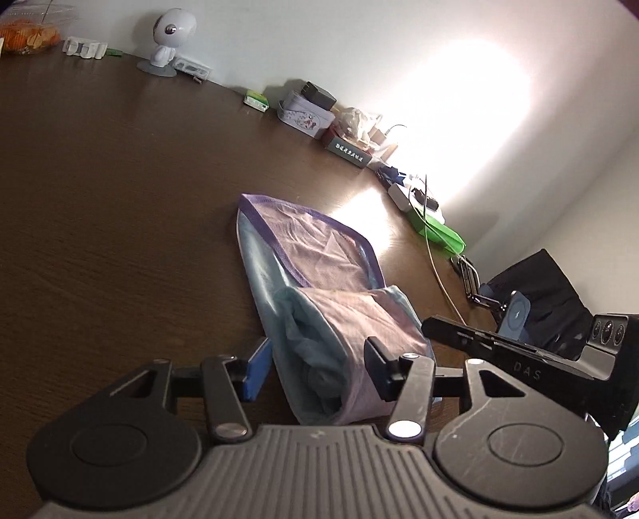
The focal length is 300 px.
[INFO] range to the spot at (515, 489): 3.4 cm
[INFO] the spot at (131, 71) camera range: 35.7 cm
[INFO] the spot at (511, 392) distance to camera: 6.9 cm
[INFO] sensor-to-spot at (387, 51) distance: 52.7 cm
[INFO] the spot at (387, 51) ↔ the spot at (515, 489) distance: 73.8 cm
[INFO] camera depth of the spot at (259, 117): 50.2 cm
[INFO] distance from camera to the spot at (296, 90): 57.7 cm
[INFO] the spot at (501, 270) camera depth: 120.4 cm
